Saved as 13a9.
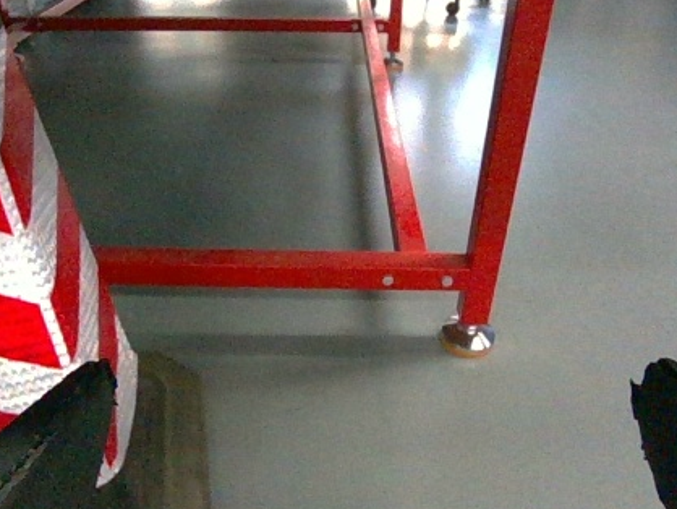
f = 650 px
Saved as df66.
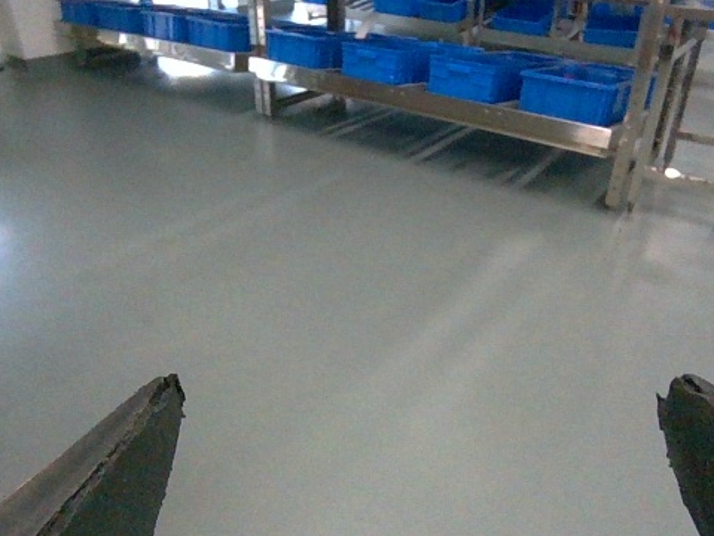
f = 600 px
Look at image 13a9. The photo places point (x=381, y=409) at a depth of 86 cm.
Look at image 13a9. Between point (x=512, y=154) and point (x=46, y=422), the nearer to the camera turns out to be point (x=46, y=422).
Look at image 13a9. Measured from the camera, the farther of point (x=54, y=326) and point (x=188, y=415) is point (x=188, y=415).
